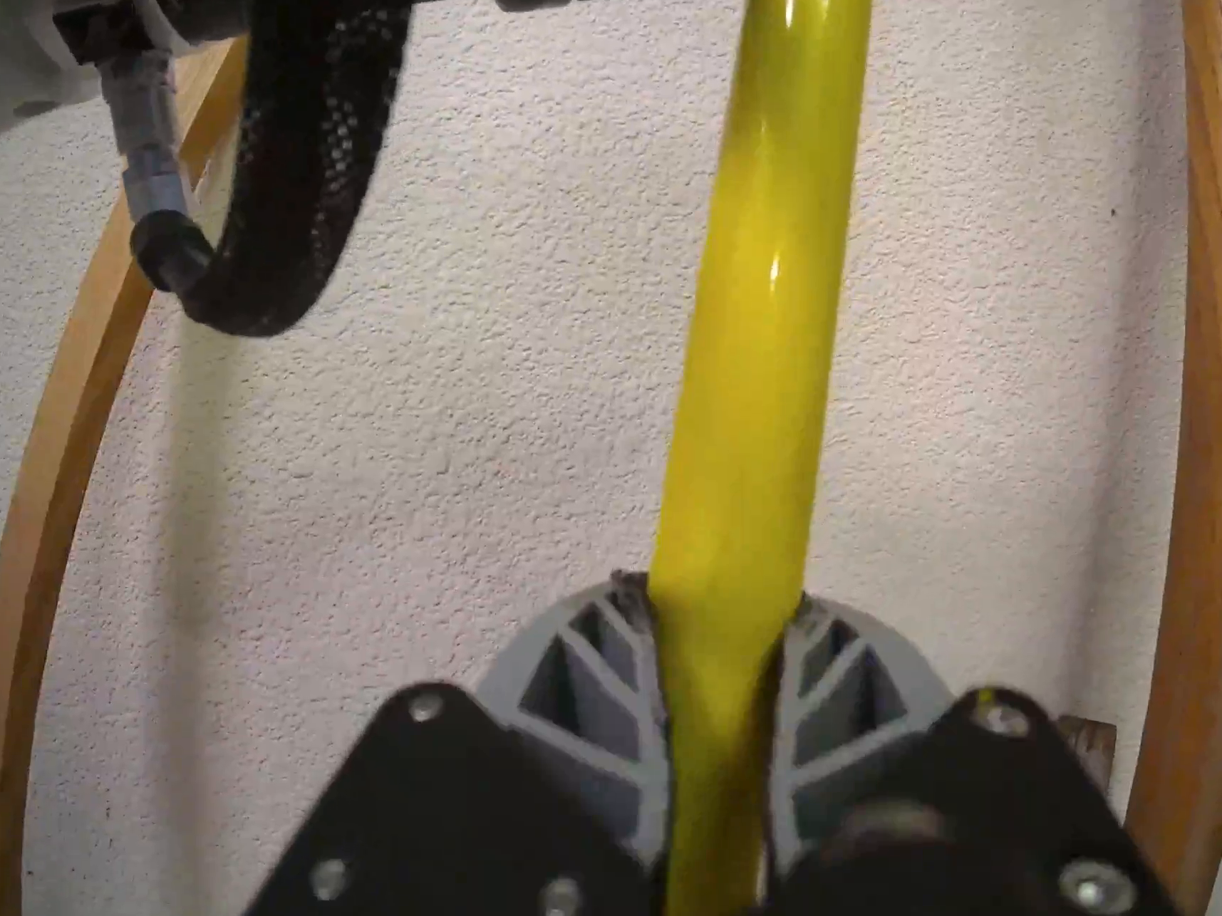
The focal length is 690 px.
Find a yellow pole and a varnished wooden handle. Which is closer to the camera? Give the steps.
Yellow pole: pixel (727, 577), depth ≈ 10.5 cm
Varnished wooden handle: pixel (112, 297), depth ≈ 22.8 cm
Comparison: 10.5 < 22.8
Answer: yellow pole
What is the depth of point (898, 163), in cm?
28.9
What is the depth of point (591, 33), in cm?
28.9
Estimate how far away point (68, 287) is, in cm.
27.1
